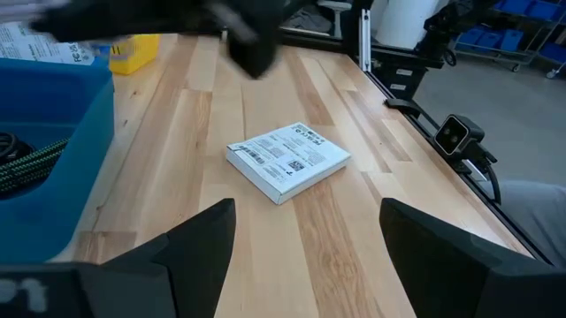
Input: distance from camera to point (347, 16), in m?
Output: Approx. 0.766 m
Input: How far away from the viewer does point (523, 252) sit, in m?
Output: Approx. 0.309 m
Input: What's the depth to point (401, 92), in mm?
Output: Approx. 902 mm
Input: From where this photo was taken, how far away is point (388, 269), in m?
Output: Approx. 0.260 m
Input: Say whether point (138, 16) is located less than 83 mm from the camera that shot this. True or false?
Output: False
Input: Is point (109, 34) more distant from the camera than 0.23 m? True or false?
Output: False
